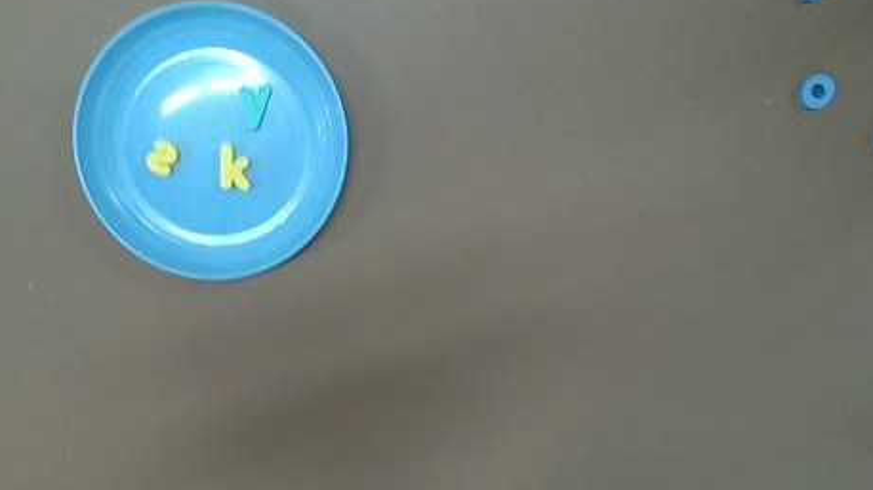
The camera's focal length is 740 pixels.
how wide would u say the blue plate at 208,111 is
A: 35.2 centimetres
B: 19.7 centimetres
Answer: B
What's the distance to the blue plate at 208,111 from the camera position?
A: 54.2 centimetres
B: 105.6 centimetres
Answer: A
